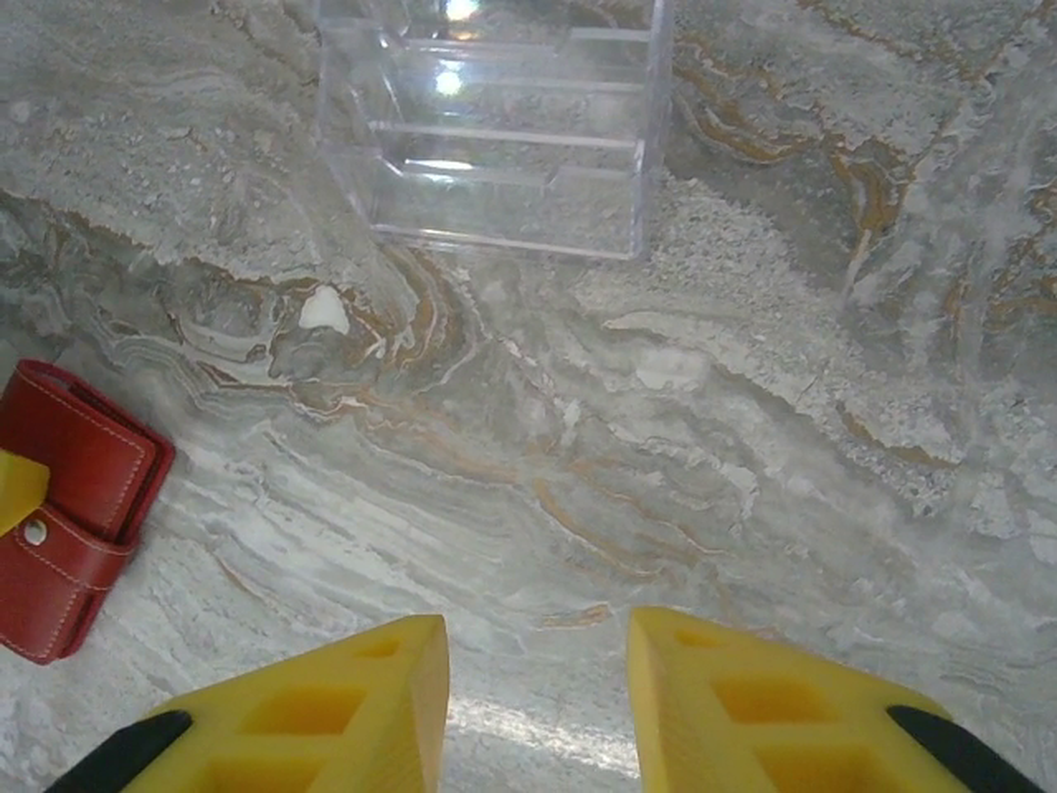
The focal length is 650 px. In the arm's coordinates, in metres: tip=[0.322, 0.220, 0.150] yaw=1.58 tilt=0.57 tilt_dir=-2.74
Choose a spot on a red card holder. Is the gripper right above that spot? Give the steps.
Red card holder: pixel (63, 557)
Where the gripper would land: (627, 527)
Error right in the picture ≈ -0.216 m
Error up in the picture ≈ -0.011 m
Picture right, in the arm's axes = (cos(yaw), sin(yaw)) = (cos(1.58), sin(1.58)) = (-0.009, 1.000)
Picture up, in the arm's axes = (-sin(yaw), cos(yaw)) = (-1.000, -0.009)
Move = error right * picture right + error up * picture up = -0.216 * (-0.009, 1.000) + (-0.011) * (-1.000, -0.009) = (0.013, -0.216) m
Goal = tip + move = (0.322, 0.220) + (0.013, -0.216) = (0.335, 0.004) m
Length of the move = sqrt(0.013^2 + (-0.216)^2) = 0.216 m
Lined up (within 0.02 m)? 0.216 >= 0.02, so no
